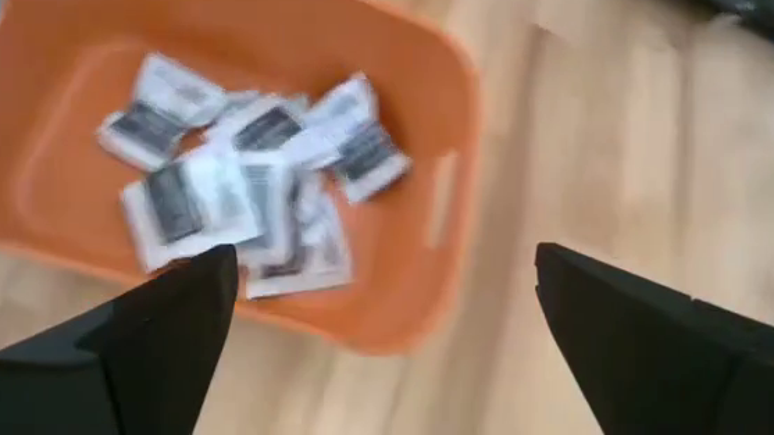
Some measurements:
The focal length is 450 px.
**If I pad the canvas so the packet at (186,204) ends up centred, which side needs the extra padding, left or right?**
left

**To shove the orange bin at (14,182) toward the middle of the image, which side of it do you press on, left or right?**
left

